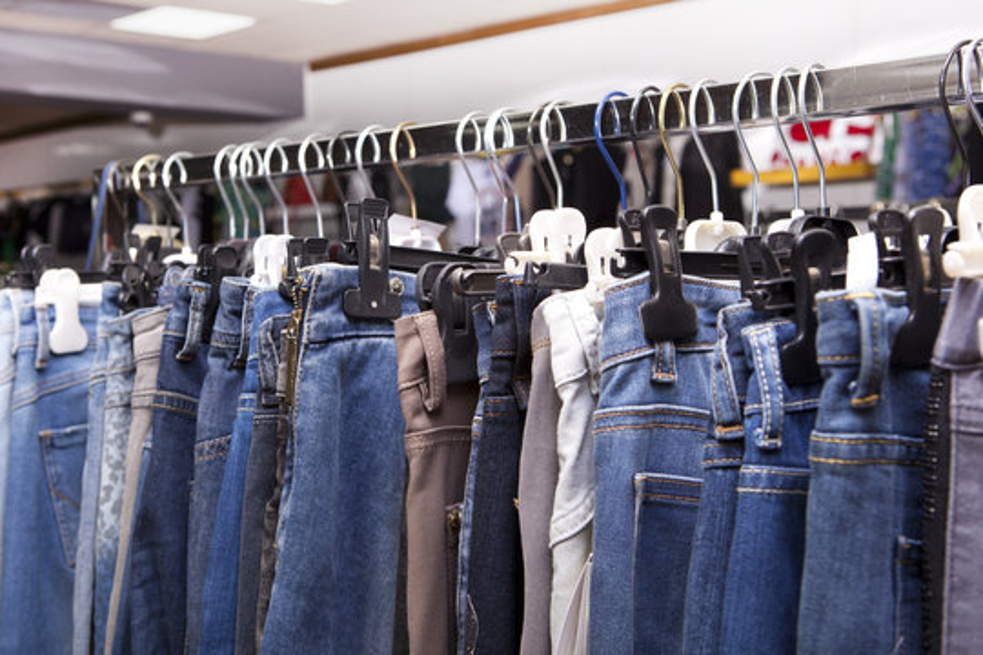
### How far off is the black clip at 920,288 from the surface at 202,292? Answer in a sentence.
I get 600 millimeters.

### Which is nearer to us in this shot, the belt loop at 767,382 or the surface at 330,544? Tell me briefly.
The belt loop at 767,382, by the look of it.

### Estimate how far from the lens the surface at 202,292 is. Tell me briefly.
Maybe 1268 millimeters.

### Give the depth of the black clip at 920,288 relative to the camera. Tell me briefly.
845 millimeters, roughly.

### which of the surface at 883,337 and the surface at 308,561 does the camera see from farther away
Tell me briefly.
the surface at 308,561

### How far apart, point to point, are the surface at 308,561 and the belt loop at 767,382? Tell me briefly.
Somewhere around 349 millimeters.

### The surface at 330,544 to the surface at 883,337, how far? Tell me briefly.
About 419 millimeters, straight-line.

